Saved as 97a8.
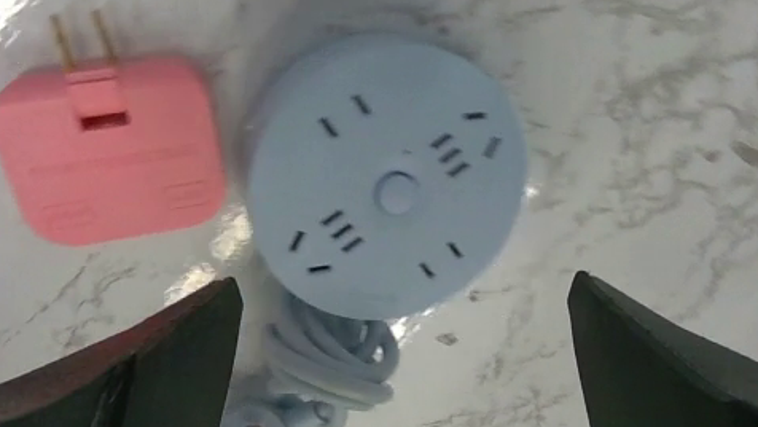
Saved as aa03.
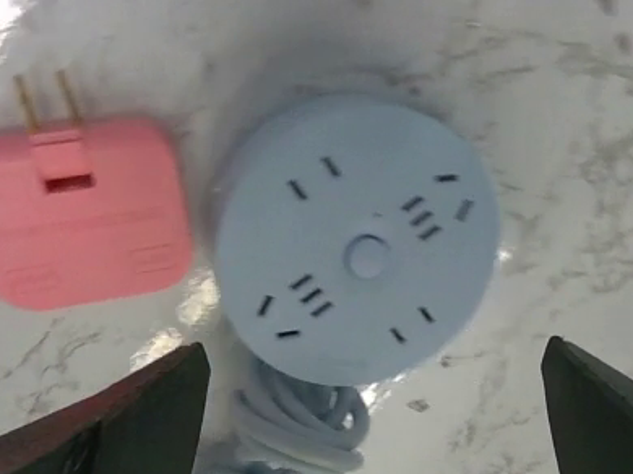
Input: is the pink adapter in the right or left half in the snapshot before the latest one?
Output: Left
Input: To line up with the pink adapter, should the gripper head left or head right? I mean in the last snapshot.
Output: Left
